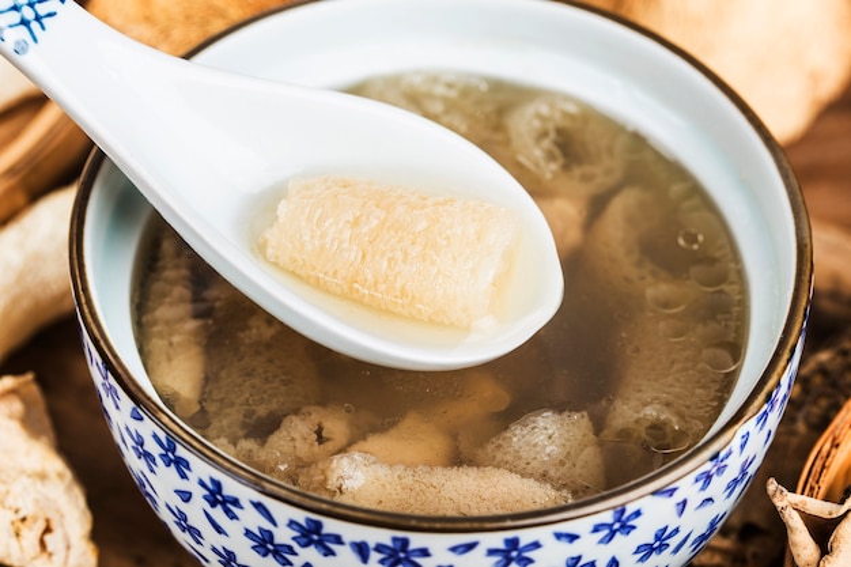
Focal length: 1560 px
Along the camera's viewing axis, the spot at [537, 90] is 9.9 in out.
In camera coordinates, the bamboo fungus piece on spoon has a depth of 8.2 in.
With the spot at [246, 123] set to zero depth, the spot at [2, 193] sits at 1.4 in.
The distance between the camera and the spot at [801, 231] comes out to 8.2 in.
